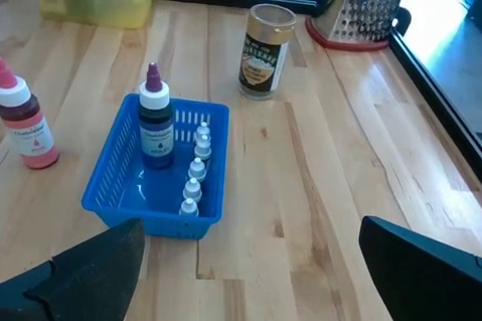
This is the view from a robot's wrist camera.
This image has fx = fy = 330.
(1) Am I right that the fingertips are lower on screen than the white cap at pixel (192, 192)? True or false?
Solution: true
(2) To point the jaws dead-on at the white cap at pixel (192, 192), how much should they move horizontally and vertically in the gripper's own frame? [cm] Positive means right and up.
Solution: -4.4, -5.9
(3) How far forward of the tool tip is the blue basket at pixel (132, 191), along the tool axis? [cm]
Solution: 22.0
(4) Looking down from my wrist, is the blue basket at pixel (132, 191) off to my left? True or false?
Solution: true
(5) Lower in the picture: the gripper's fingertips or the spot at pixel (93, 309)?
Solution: the spot at pixel (93, 309)
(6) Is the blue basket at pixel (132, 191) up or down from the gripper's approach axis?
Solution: down
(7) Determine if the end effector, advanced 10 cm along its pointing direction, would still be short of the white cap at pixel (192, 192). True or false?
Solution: true
